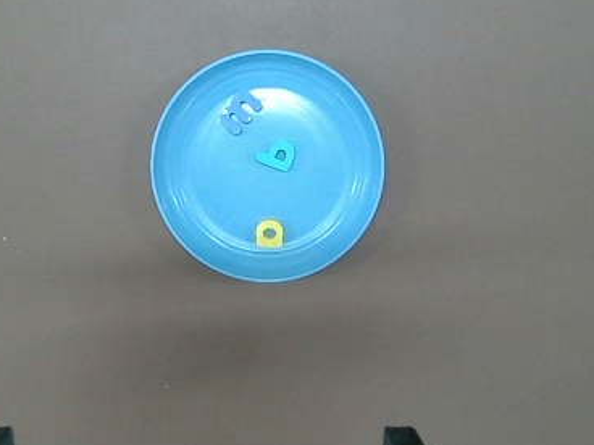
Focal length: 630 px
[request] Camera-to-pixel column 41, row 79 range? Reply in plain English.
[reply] 526 mm or so.
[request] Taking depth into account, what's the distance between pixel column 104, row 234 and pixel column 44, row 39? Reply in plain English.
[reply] Roughly 179 mm in a straight line.
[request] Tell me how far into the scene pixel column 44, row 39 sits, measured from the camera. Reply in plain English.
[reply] Its depth is about 521 mm.
